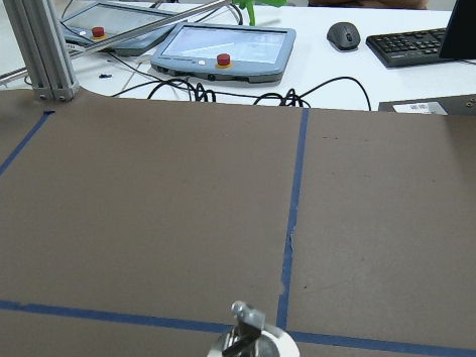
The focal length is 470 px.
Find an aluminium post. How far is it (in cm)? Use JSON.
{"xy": [27, 23], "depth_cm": 66.2}
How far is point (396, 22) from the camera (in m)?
1.200
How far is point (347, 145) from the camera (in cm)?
65.4
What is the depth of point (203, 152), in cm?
64.8
